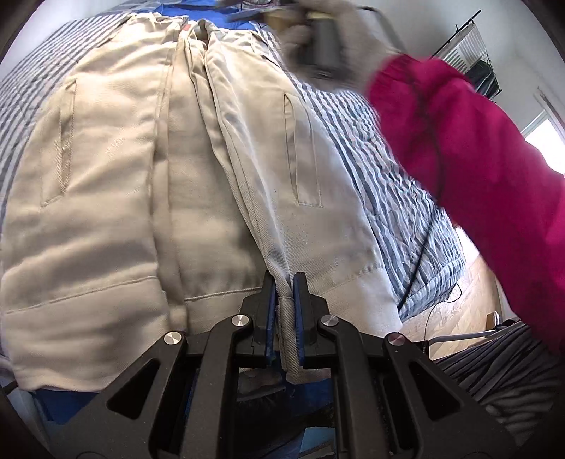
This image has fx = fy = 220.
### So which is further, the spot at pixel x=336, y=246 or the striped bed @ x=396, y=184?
The striped bed @ x=396, y=184 is further.

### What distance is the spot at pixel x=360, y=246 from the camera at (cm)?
Looks like 15.7 cm.

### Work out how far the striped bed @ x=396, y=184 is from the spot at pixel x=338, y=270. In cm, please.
It's about 23.7 cm.

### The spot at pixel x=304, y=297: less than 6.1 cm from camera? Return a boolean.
False

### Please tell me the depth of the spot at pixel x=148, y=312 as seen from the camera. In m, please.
The spot at pixel x=148, y=312 sits about 0.084 m away.

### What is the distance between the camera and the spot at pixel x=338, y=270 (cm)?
It's 14.3 cm away.

